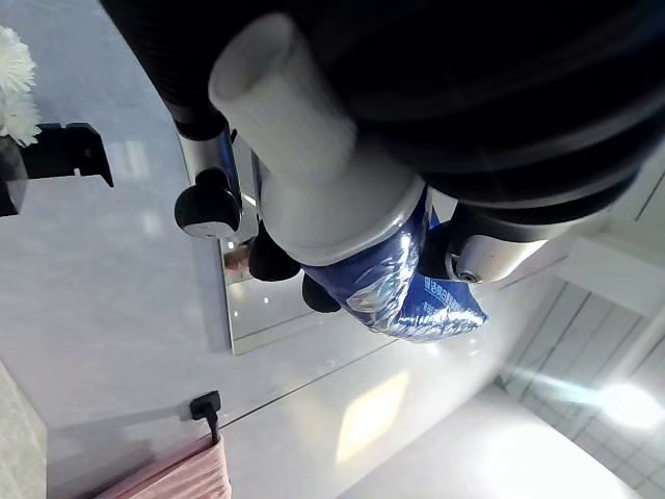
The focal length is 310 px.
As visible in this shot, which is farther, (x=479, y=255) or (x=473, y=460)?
(x=473, y=460)

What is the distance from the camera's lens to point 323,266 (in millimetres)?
81

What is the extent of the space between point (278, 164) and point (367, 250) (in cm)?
2.8

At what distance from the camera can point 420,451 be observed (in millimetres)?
1407

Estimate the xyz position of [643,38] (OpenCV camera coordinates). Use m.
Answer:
(0.038, -0.027, 0.038)

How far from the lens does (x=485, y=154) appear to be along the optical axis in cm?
5.1

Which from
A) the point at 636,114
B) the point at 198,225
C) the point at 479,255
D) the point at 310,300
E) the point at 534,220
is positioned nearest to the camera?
the point at 636,114

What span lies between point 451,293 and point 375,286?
6.6cm

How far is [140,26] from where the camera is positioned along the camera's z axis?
0.190 feet

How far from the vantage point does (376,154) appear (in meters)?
0.065

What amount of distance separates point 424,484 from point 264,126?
1.611m

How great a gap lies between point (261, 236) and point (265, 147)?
0.075 meters

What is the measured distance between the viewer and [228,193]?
0.417 feet

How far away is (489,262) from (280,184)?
0.064 meters

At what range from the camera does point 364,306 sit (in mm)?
97

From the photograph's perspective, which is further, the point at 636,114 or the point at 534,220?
the point at 534,220

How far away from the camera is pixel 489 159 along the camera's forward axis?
51 millimetres

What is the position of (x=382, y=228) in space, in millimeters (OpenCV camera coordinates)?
(9, -7, 70)

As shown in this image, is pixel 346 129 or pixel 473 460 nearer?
pixel 346 129

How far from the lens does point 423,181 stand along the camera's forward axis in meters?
0.065

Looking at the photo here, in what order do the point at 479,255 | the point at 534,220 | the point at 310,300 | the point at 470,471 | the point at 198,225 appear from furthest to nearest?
the point at 470,471
the point at 310,300
the point at 198,225
the point at 479,255
the point at 534,220

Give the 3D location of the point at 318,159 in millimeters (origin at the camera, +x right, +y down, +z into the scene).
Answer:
(-5, -20, 64)

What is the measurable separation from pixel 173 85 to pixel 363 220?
0.053 m
